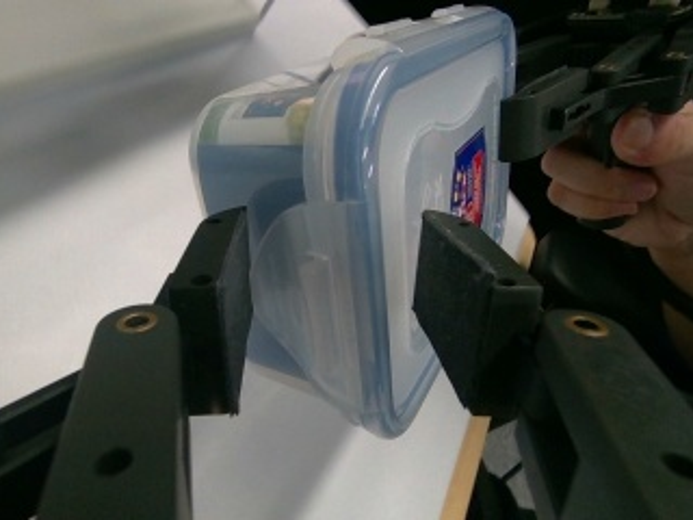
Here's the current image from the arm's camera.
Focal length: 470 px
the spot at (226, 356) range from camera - 8.0 centimeters
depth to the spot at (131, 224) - 19.5 centimeters
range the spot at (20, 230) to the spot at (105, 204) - 3.5 centimeters
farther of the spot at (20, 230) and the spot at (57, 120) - the spot at (57, 120)
